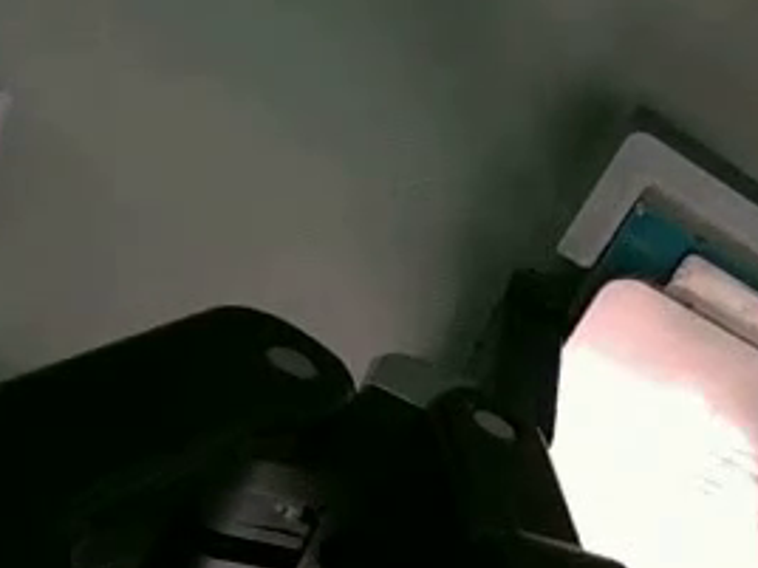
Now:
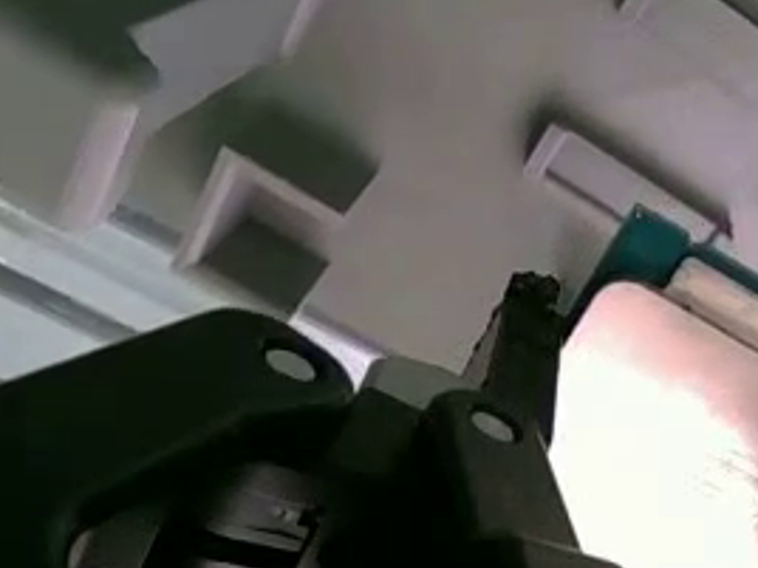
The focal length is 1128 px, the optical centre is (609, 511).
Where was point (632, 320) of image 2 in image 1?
moved
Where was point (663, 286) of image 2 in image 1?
moved
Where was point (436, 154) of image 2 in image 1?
hidden
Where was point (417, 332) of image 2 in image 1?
out of view
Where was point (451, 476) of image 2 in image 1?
on the gripper
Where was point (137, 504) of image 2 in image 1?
on the gripper
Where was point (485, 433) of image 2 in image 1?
on the gripper
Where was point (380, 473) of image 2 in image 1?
on the gripper
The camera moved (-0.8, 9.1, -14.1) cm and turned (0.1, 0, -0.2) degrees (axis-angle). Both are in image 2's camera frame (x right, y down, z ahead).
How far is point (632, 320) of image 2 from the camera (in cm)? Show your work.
Match in image 1: it moved, so can't triangulate
Depth by eye ≈ 13.4 cm
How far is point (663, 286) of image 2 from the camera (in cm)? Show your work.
Match in image 1: it moved, so can't triangulate
Depth by eye ≈ 13.4 cm
